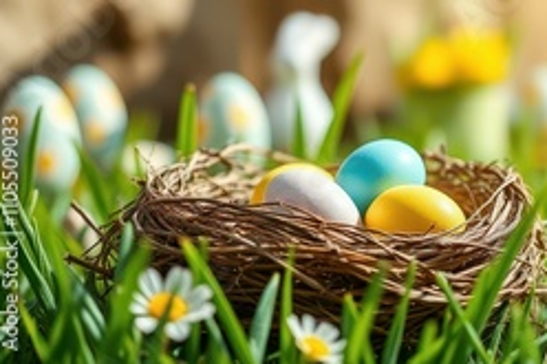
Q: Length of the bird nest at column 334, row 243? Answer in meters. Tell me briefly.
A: around 0.21 m
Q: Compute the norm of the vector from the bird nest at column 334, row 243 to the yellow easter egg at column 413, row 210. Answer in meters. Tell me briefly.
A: Around 0.07 m, point to point.
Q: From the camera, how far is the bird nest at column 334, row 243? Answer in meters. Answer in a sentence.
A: It's about 1.21 m away.
